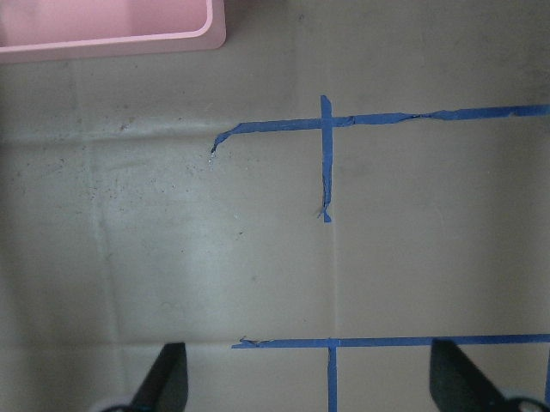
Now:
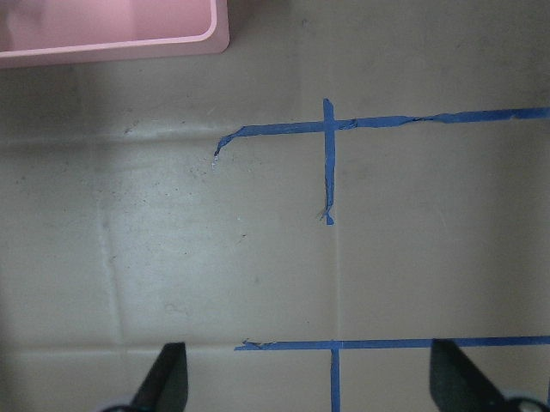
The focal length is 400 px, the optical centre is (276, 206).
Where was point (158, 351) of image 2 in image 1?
[157, 350]
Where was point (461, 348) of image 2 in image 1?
[460, 346]
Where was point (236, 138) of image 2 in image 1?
[233, 135]
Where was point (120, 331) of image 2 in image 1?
[117, 329]
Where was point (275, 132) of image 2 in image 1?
[272, 129]
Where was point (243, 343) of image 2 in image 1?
[240, 341]
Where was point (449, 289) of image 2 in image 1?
[446, 287]
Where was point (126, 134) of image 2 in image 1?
[122, 130]
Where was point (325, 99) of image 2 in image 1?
[322, 96]
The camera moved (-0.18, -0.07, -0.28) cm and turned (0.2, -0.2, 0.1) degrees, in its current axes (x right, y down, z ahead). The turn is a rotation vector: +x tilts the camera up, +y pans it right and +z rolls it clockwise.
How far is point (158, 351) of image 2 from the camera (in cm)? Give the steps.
Same point in image 1: (157, 350)
Lens distortion: small
Corrected for the turn = (157, 350) rotated by (-0.2, 0.2, -0.1) degrees = (159, 352)
Shift in x = 159 − 158 = 1 px, too small to triangulate
Estimated depth ≈ 46.3 cm
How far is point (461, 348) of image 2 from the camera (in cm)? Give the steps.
Same point in image 1: (460, 346)
Lens distortion: small
Corrected for the turn = (460, 346) rotated by (-0.2, 0.2, -0.1) degrees = (462, 347)
Shift in x = 462 − 461 = 1 px, too small to triangulate
Estimated depth ≈ 43.8 cm
